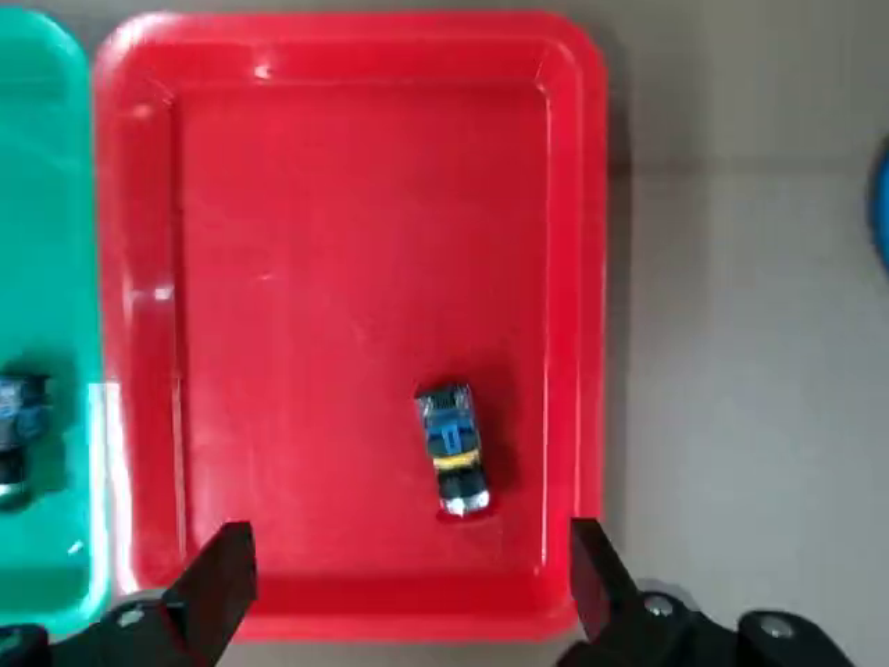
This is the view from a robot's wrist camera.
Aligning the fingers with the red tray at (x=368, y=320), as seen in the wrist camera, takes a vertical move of 46 millimetres up.
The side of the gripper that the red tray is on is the left.
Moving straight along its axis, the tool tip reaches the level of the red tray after 159 millimetres.
